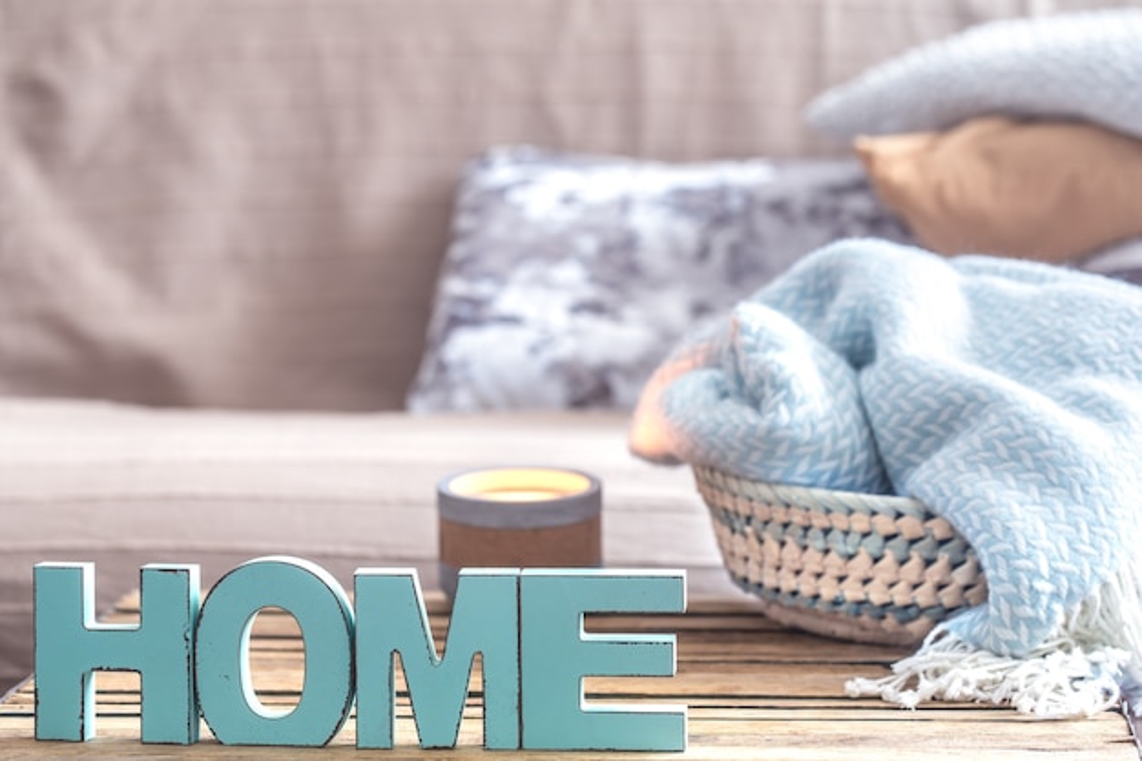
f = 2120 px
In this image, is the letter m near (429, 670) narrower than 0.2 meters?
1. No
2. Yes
2.
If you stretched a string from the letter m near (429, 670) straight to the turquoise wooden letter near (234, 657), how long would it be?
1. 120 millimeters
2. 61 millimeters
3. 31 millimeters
1.
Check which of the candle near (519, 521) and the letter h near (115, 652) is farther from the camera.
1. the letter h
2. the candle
2.
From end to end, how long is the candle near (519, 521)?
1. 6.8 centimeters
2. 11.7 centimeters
2.
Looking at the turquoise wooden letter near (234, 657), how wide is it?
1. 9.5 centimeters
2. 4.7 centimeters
1.
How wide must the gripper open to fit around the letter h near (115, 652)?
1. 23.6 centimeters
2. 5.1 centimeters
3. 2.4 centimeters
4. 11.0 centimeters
4.
